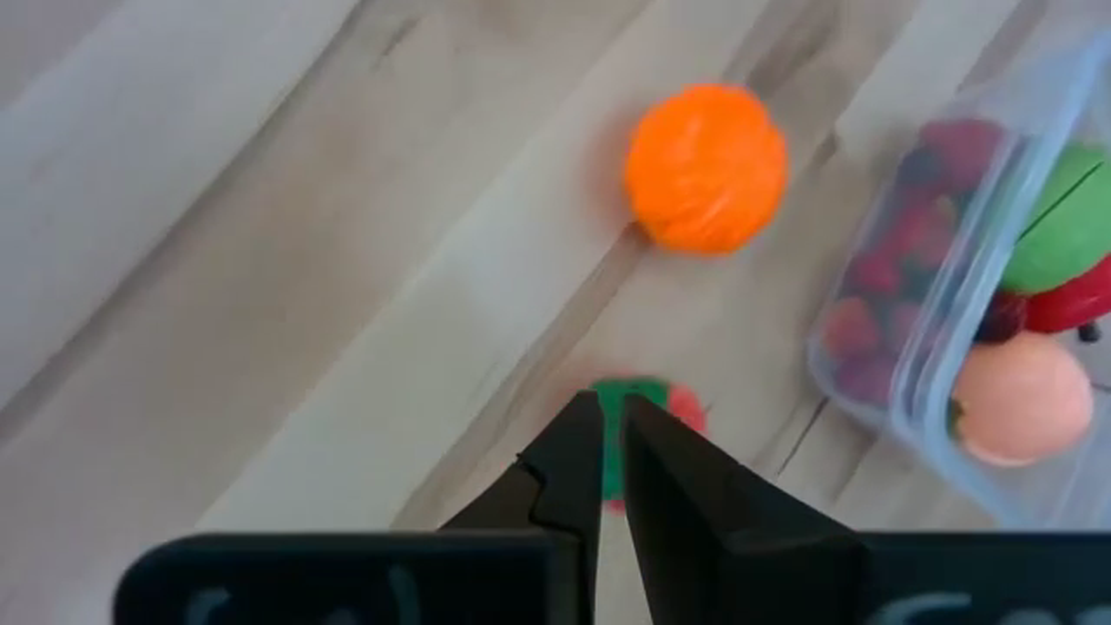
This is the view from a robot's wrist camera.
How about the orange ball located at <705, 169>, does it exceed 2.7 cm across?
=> Yes
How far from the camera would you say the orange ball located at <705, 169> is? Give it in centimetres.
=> 15.9 cm
